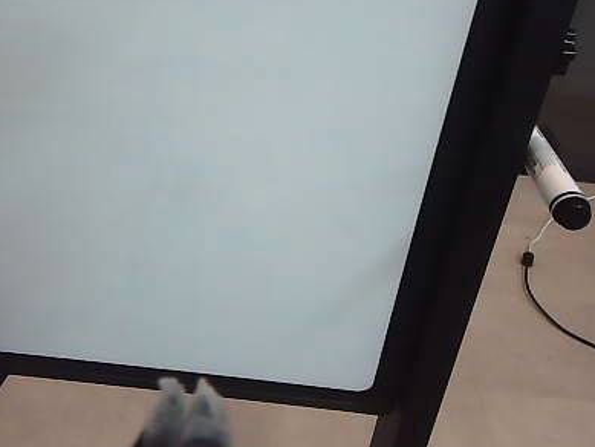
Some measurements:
State the lateral offset of the pen at 552,182 with respect to the gripper tips. Answer in cm.

13.8 cm right

Horizontally speaking, is the whiteboard at 106,49 right of the tool tip?

No

How far forward until the jaws are level with the whiteboard at 106,49 in cm?

Roughly 23.9 cm

In gripper-forward terms, how far away is the pen at 552,182 from the tips in cm?

Roughly 19.3 cm

